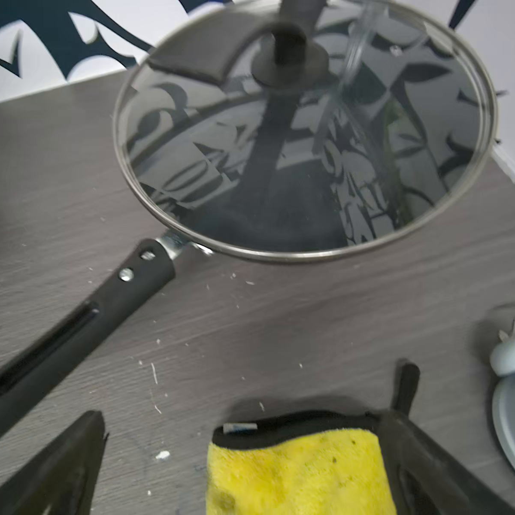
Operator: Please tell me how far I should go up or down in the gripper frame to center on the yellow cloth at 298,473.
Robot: Move the gripper 11.0 cm down.
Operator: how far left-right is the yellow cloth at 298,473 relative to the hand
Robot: 3.1 cm to the right, approximately.
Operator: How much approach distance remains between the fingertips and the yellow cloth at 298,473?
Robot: Around 4.6 cm forward.
